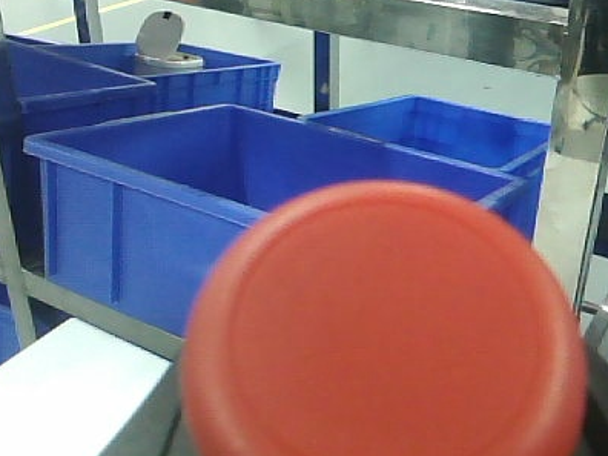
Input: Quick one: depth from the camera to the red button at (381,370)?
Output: 0.076 metres
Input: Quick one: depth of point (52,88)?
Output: 1.244 metres
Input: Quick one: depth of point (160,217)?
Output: 0.783 metres
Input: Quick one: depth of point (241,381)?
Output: 0.075 metres
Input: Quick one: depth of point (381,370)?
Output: 0.076 metres
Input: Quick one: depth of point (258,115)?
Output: 1.096 metres
